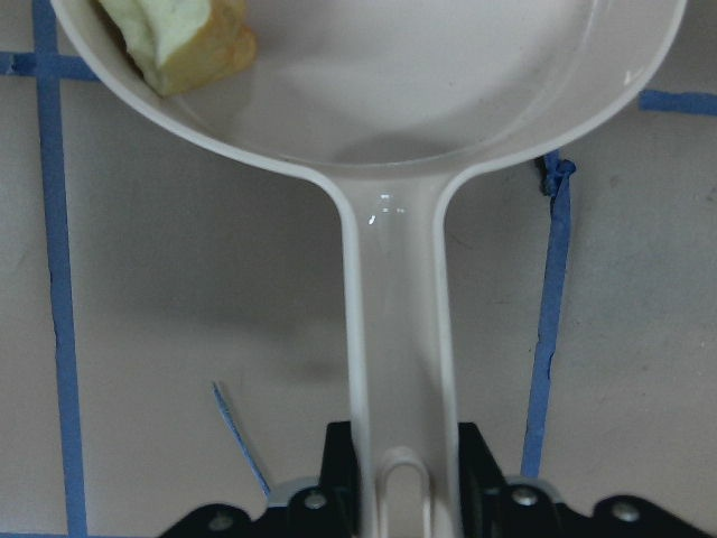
- Can you tell me which is farther away, pixel x=49, y=376 or the dustpan handle at x=399, y=336? Format: JSON
- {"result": "pixel x=49, y=376"}
- How much distance lies between the dustpan handle at x=399, y=336 and pixel x=466, y=38, point to point, in millimeters? Format: JSON
- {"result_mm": 136}
- Determine whether pixel x=158, y=117 or pixel x=466, y=38 is closer to the camera. Format: JSON
- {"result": "pixel x=158, y=117"}
